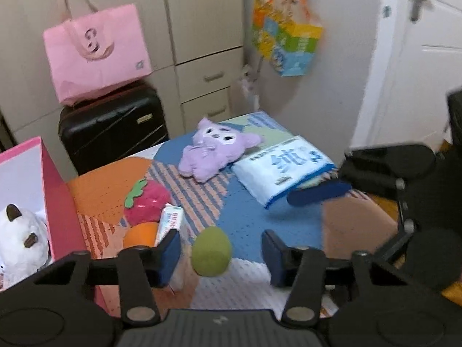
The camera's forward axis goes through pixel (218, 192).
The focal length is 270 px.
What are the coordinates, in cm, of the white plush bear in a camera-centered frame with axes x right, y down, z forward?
[-21.1, 7.2, 22.7]

